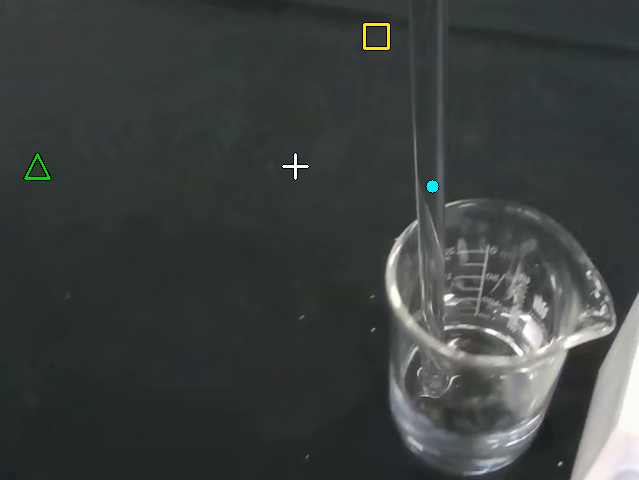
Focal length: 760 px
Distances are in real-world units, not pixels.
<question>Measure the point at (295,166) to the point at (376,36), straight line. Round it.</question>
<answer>12 cm</answer>
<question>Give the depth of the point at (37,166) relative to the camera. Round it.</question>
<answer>43 cm</answer>
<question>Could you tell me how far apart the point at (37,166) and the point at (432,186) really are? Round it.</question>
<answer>22 cm</answer>
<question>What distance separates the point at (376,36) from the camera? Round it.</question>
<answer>49 cm</answer>
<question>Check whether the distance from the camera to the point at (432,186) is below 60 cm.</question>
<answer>Yep</answer>
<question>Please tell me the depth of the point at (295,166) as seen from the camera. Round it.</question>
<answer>42 cm</answer>
